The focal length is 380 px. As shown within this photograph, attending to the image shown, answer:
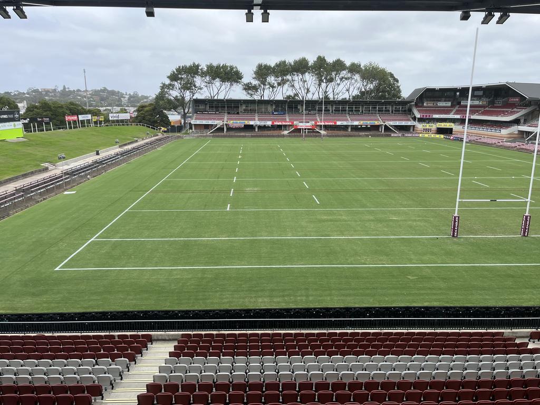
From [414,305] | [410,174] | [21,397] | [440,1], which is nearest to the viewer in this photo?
[21,397]

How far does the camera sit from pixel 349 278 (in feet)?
62.3

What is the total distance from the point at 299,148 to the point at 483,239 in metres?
49.4

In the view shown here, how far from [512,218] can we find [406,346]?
71.9 ft

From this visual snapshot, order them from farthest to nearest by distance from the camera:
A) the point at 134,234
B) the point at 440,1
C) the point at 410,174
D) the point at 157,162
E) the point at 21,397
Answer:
the point at 157,162 > the point at 410,174 > the point at 134,234 > the point at 440,1 > the point at 21,397

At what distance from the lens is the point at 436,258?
21.2 metres

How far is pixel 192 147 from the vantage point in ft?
237

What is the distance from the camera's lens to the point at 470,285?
18.1 m

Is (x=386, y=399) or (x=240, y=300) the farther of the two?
(x=240, y=300)

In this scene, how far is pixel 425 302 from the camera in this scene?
16484mm

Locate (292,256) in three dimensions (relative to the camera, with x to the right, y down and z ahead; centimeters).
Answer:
(129, 311, 2172)

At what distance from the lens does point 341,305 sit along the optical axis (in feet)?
53.7

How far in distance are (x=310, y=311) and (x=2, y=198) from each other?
31.5 metres

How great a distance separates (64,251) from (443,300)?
68.4 feet

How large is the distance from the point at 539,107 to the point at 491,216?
213 ft

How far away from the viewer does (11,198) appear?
105ft

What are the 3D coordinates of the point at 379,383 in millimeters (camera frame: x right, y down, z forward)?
(2670, 4399, 9180)

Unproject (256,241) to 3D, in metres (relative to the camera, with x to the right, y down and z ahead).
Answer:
(-0.89, 2.48, 24.16)

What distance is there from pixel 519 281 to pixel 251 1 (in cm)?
1755

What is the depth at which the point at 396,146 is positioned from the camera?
73500 millimetres

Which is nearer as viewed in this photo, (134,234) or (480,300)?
(480,300)

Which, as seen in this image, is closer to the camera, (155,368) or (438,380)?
(438,380)

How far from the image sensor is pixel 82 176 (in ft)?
142
